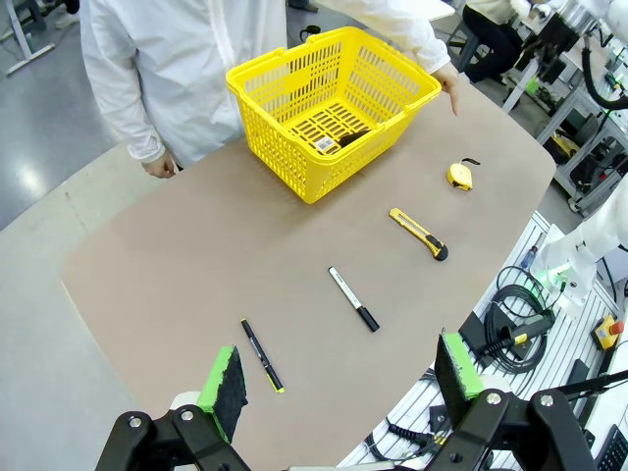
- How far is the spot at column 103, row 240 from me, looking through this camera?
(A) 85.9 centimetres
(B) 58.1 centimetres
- (B) 58.1 centimetres
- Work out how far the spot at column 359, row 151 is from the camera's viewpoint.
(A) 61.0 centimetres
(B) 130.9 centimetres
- (A) 61.0 centimetres
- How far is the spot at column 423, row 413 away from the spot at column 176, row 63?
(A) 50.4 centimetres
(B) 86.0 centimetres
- (B) 86.0 centimetres
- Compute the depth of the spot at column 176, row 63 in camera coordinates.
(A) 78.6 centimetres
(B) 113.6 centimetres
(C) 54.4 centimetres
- (C) 54.4 centimetres
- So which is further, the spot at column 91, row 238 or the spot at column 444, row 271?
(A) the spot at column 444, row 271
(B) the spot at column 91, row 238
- (A) the spot at column 444, row 271
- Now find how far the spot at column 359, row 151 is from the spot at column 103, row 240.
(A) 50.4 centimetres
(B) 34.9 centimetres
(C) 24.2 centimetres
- (A) 50.4 centimetres
